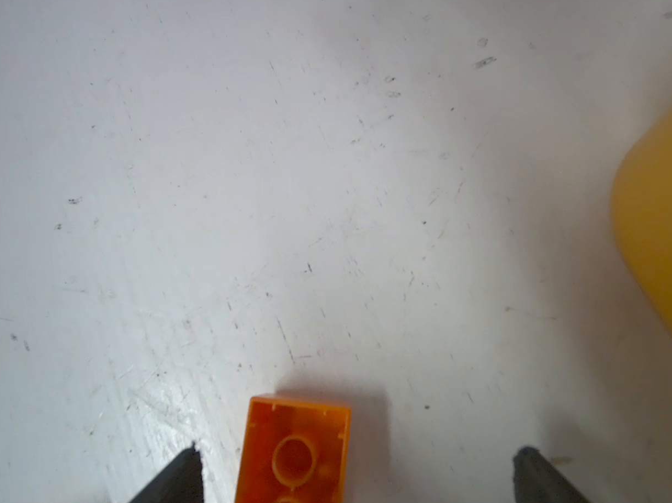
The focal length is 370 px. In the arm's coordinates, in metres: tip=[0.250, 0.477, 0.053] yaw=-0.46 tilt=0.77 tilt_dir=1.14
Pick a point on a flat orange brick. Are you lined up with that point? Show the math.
Flat orange brick: pixel (290, 501)
Spot straight below the gripper: (359, 441)
Offset right in the picture ≈ -0.020 m
Offset up in the picture ≈ -0.012 m
Picture right, in the arm's axes = (cos(yaw), sin(yaw)) = (cos(-0.46), sin(-0.46)) = (0.896, -0.444)
Picture up, in the arm's axes = (-sin(yaw), cos(yaw)) = (0.444, 0.896)
Move = offset right · picture right + offset up · picture up = -0.020 · (0.896, -0.444) + (-0.012) · (0.444, 0.896) = (-0.023, -0.002) m
Goal = tip + move = (0.250, 0.477) + (-0.023, -0.002) = (0.227, 0.475) m
Distance to move = √((-0.023)² + (-0.002)²) = 0.023 m
Lined up (within 0.02 m)? 0.023 ≥ 0.02, so no
